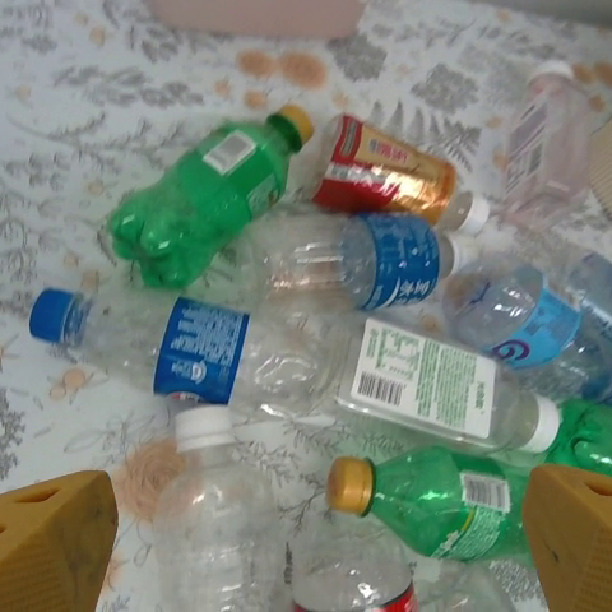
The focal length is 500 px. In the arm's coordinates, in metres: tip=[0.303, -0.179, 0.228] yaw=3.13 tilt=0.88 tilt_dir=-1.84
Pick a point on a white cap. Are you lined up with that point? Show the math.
White cap: pixel (205, 426)
Going straight down, the gripper lands at: (221, 507)
Gap right in the image ~ -0.009 m
Gap up in the image ~ 0.040 m
Image right, in the arm's axes = (cos(yaw), sin(yaw)) = (cos(3.13), sin(3.13)) = (-1.000, 0.012)
Image up, in the arm's axes = (-sin(yaw), cos(yaw)) = (-0.012, -1.000)
Move = gap right * image right + gap up * image up = -0.009 * (-1.000, 0.012) + 0.040 * (-0.012, -1.000) = (0.009, -0.040) m
Target = tip + move = (0.303, -0.179) + (0.009, -0.040) = (0.312, -0.219) m
Distance to move = sqrt(0.009**2 + (-0.040)**2) = 0.041 m
Lined up (within 0.02 m)? 0.041 >= 0.02, so no
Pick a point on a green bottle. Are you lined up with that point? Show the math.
Green bottle: pixel (175, 223)
Going straight down, the gripper lands at: (221, 507)
Gap right in the image ~ -0.035 m
Gap up in the image ~ 0.150 m
Image right, in the arm's axes = (cos(yaw), sin(yaw)) = (cos(3.13), sin(3.13)) = (-1.000, 0.012)
Image up, in the arm's axes = (-sin(yaw), cos(yaw)) = (-0.012, -1.000)
Move = gap right * image right + gap up * image up = -0.035 * (-1.000, 0.012) + 0.150 * (-0.012, -1.000) = (0.033, -0.150) m
Target = tip + move = (0.303, -0.179) + (0.033, -0.150) = (0.336, -0.329) m
Distance to move = sqrt(0.033**2 + (-0.150)**2) = 0.154 m
Lined up (within 0.02 m)? 0.154 >= 0.02, so no
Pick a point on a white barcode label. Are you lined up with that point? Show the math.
White barcode label: pixel (236, 147)
Going straight down, the gripper lands at: (221, 507)
Gap right in the image ~ -0.004 m
Gap up in the image ~ 0.204 m
Image right, in the arm's axes = (cos(yaw), sin(yaw)) = (cos(3.13), sin(3.13)) = (-1.000, 0.012)
Image up, in the arm's axes = (-sin(yaw), cos(yaw)) = (-0.012, -1.000)
Move = gap right * image right + gap up * image up = -0.004 * (-1.000, 0.012) + 0.204 * (-0.012, -1.000) = (0.002, -0.204) m
Target = tip + move = (0.303, -0.179) + (0.002, -0.204) = (0.305, -0.383) m
Distance to move = sqrt(0.002**2 + (-0.204)**2) = 0.204 m
Lined up (within 0.02 m)? 0.204 >= 0.02, so no
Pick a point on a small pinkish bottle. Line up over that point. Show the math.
Small pinkish bottle: pixel (548, 143)
Going straight down, the gripper lands at: (221, 507)
Gap right in the image ~ 0.236 m
Gap up in the image ~ 0.260 m
Image right, in the arm's axes = (cos(yaw), sin(yaw)) = (cos(3.13), sin(3.13)) = (-1.000, 0.012)
Image up, in the arm's axes = (-sin(yaw), cos(yaw)) = (-0.012, -1.000)
Move = gap right * image right + gap up * image up = 0.236 * (-1.000, 0.012) + 0.260 * (-0.012, -1.000) = (-0.239, -0.257) m
Target = tip + move = (0.303, -0.179) + (-0.239, -0.257) = (0.064, -0.436) m
Distance to move = sqrt((-0.239)**2 + (-0.257)**2) = 0.351 m
Lined up before the move (within 0.02 m)? 0.351 >= 0.02, so no
